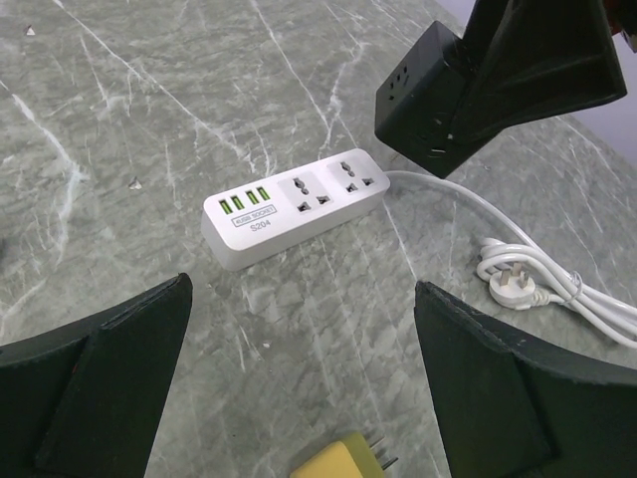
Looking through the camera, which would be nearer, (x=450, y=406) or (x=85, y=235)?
(x=450, y=406)

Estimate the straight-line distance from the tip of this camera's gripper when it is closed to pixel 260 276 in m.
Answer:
0.145

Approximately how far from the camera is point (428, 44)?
22.8 cm

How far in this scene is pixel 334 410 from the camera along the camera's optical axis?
254mm

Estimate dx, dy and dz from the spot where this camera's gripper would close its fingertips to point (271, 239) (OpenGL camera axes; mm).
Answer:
(-27, 19, -127)

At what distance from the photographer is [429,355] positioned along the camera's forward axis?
0.131 m

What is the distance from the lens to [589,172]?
0.510 meters

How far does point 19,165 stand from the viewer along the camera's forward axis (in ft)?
0.918

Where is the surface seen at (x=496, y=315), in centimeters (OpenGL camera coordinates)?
(15.5, -6.4, -33.5)

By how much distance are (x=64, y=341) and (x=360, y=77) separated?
455 mm

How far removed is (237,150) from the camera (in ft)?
1.142

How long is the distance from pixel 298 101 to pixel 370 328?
0.820ft

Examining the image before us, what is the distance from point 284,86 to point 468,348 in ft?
1.245

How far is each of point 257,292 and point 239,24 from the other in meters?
0.341

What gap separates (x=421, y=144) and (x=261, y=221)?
120 mm

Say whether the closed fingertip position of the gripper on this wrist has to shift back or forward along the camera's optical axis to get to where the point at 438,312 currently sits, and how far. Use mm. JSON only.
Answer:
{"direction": "back", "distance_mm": 28}

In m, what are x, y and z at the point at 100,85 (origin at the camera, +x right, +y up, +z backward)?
(-0.192, 0.139, -0.342)

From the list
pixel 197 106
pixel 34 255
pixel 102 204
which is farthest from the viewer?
pixel 197 106

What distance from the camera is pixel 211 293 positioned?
272mm

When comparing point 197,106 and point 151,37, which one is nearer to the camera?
point 197,106

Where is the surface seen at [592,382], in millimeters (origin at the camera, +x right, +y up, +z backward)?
(41, -21, -57)

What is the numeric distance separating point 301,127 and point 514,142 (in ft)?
0.937

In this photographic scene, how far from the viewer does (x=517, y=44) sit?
0.178m

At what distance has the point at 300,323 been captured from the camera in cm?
27.9

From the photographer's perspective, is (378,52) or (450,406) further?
(378,52)

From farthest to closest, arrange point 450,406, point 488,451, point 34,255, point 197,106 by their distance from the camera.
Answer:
point 197,106 > point 34,255 > point 450,406 > point 488,451

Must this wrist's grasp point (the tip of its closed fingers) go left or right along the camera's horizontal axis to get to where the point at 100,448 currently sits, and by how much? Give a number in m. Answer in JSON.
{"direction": "left", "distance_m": 0.044}
